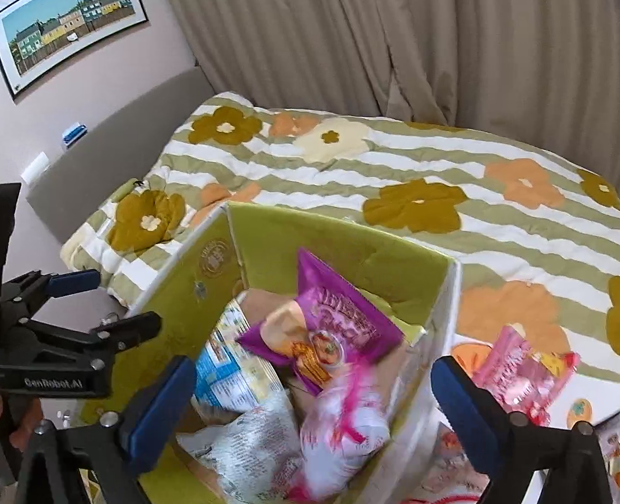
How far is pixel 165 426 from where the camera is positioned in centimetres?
7.3

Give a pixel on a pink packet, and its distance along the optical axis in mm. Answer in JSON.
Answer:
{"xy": [520, 374], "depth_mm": 189}

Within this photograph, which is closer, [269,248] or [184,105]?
[269,248]

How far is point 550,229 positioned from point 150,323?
90.8 centimetres

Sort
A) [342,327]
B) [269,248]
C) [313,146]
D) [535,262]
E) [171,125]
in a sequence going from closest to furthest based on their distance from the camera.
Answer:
[342,327]
[269,248]
[535,262]
[313,146]
[171,125]

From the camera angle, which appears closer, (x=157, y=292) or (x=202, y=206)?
(x=157, y=292)

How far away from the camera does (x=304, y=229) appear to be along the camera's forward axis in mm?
298

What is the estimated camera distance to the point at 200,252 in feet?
0.934

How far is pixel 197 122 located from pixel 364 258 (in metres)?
1.214

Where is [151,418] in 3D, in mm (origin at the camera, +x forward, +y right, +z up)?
(67, -51, -51)

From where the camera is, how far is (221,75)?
53.77 inches

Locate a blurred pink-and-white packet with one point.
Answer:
(343,420)

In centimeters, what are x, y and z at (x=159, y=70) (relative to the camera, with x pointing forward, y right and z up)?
(113.0, -81.2, 101.2)

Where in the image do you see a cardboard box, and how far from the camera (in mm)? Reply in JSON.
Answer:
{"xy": [443, 315], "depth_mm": 203}

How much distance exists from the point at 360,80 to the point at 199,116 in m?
0.782

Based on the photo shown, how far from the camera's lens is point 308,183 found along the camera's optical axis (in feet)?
2.983

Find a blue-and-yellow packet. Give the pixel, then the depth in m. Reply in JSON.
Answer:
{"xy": [224, 370], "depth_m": 0.220}

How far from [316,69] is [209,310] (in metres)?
1.385

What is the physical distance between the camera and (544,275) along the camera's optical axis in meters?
0.506

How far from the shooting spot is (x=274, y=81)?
4.463 feet

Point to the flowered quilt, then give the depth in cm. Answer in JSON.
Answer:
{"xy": [448, 160], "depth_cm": 85.2}

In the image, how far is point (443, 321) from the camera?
0.647 ft

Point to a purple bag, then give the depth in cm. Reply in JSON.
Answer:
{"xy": [334, 329], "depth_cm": 23.0}
